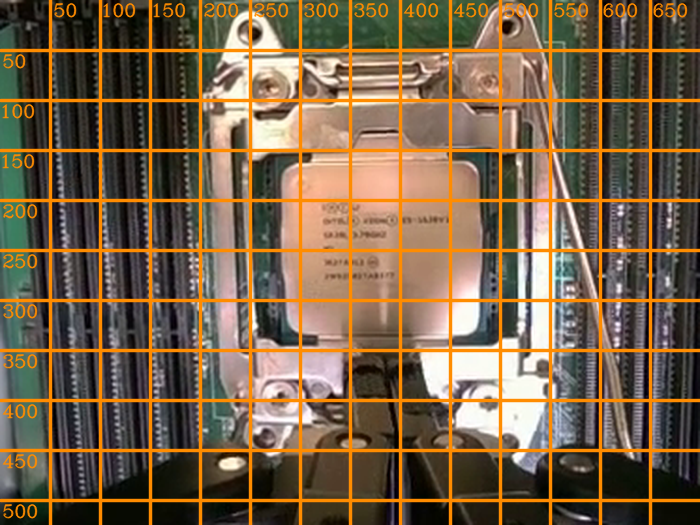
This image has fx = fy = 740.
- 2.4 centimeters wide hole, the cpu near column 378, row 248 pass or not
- No.
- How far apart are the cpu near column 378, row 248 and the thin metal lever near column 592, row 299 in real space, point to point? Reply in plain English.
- Roughly 5 centimeters in a straight line.
